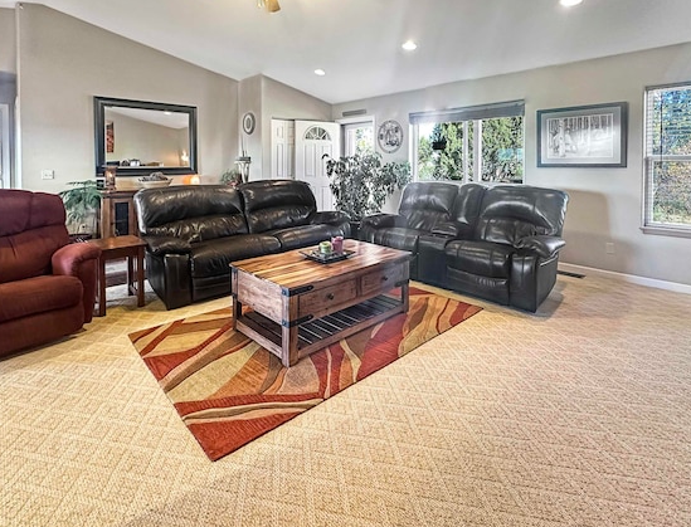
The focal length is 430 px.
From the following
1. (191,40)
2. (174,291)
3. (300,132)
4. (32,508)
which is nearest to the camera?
(32,508)

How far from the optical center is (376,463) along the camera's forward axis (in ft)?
6.35

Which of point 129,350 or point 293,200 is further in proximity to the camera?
point 293,200

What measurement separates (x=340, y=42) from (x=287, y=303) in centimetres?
399

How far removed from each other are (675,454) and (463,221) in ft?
10.5

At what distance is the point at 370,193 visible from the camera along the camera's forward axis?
6.60 meters

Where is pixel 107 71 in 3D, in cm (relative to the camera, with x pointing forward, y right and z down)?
(616, -341, -277)

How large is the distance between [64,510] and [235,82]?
722cm

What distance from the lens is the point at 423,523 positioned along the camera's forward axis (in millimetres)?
1619

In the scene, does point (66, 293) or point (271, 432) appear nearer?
point (271, 432)

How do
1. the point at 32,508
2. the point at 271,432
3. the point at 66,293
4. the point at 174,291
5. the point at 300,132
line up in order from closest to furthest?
the point at 32,508 → the point at 271,432 → the point at 66,293 → the point at 174,291 → the point at 300,132

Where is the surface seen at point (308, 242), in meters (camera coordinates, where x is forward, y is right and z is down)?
(4.79, -0.40, -0.24)

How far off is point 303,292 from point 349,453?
3.53 ft

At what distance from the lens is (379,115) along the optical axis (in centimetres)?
719

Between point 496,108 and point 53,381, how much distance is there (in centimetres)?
556

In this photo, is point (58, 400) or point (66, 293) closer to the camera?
point (58, 400)

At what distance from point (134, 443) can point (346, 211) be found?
4936 mm

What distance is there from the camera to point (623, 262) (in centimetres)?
486

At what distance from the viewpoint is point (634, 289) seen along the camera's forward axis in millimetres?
4531

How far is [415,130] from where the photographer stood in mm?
6776

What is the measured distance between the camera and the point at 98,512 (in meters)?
1.66

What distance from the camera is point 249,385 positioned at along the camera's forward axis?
256 centimetres

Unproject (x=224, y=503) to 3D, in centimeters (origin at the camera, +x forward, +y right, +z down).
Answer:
(171, -47, 93)
